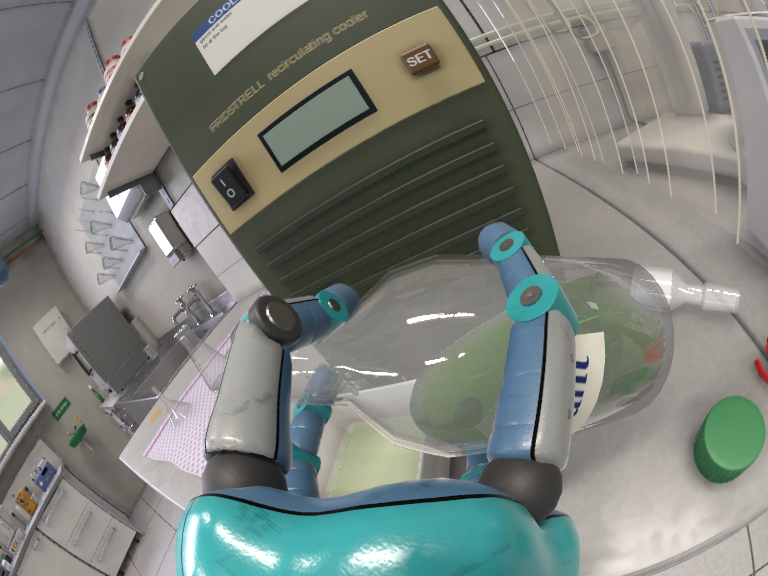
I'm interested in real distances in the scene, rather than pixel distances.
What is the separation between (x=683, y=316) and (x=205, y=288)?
1596 millimetres

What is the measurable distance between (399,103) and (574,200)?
37.1 cm

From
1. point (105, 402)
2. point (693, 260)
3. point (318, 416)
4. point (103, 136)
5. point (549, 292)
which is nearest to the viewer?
point (549, 292)

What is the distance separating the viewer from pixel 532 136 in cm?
61.4

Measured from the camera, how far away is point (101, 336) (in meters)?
1.33

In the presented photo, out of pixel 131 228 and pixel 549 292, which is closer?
pixel 549 292

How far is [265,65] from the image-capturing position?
14.3 centimetres

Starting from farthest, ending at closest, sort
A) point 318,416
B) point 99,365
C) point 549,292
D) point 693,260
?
point 99,365 > point 693,260 > point 318,416 > point 549,292

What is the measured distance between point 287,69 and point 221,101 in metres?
0.06

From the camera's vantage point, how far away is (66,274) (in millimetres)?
1727

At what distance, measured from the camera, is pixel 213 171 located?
183 millimetres

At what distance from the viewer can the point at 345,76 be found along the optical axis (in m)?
0.14

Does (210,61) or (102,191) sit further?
(102,191)

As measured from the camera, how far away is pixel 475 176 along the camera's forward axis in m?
0.17

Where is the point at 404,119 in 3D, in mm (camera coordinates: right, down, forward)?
(13, -104, 159)

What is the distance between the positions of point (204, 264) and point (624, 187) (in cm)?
148.6

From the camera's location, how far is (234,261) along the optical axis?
1028 mm

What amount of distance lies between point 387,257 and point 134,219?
1.66 m

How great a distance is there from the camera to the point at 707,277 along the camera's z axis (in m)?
0.14

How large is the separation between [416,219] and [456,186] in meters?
0.04

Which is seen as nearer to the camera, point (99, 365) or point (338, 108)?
point (338, 108)

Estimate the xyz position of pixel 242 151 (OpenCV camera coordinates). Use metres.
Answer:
(-0.101, -0.097, 0.175)

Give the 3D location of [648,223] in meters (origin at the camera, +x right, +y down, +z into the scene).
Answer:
(0.318, -0.078, 0.241)
